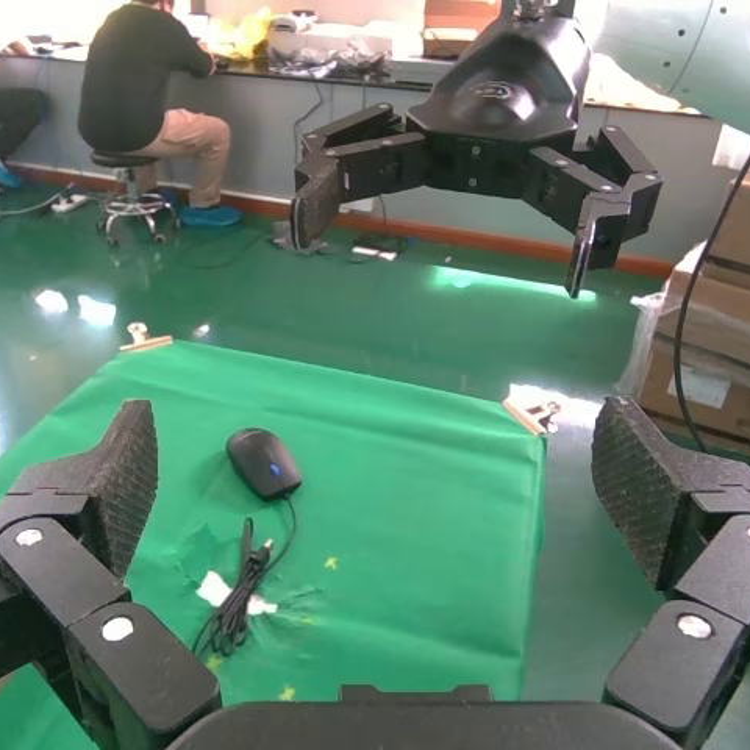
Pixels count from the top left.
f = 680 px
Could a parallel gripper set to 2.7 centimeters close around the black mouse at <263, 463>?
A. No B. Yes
A

